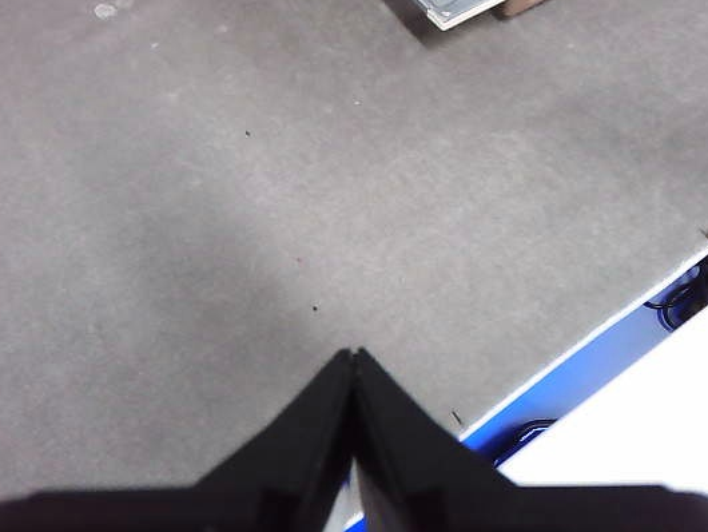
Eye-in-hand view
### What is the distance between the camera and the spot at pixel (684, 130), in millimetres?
Close to 453 millimetres.

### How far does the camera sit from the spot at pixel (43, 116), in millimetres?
Somewhere near 443 millimetres.

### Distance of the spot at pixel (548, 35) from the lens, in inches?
It's about 19.2 inches away.

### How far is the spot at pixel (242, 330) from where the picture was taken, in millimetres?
Around 380 millimetres.

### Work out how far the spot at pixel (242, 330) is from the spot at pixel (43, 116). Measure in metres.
Approximately 0.227 metres.

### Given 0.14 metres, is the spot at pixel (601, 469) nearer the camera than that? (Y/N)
N

